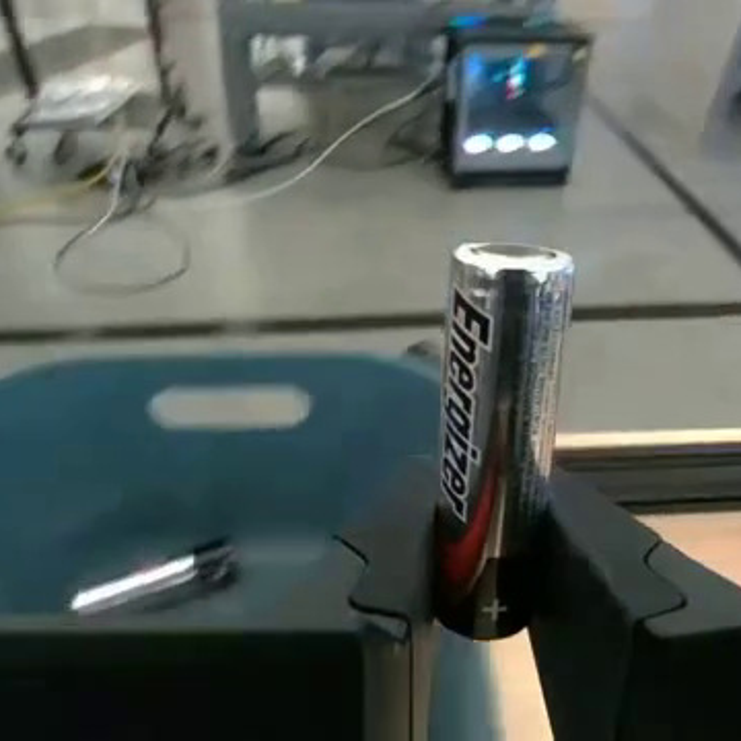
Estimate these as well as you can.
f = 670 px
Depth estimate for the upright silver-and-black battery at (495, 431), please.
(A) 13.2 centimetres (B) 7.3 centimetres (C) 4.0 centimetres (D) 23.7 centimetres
B
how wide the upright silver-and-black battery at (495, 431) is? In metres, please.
0.013 metres
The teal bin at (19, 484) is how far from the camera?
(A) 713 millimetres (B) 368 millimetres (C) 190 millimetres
C
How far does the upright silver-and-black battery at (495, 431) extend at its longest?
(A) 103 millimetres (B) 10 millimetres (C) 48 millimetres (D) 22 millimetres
C
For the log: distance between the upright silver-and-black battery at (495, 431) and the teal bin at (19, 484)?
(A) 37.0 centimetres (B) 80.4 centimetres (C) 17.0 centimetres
C
